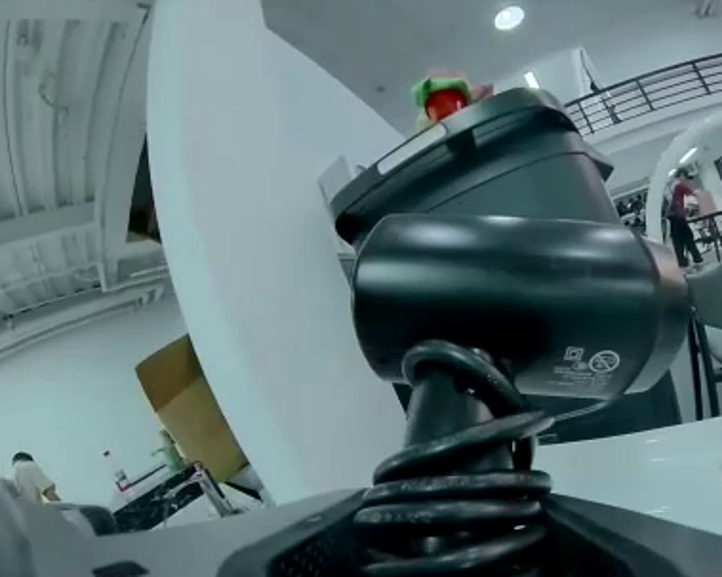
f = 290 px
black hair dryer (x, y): <505, 303>
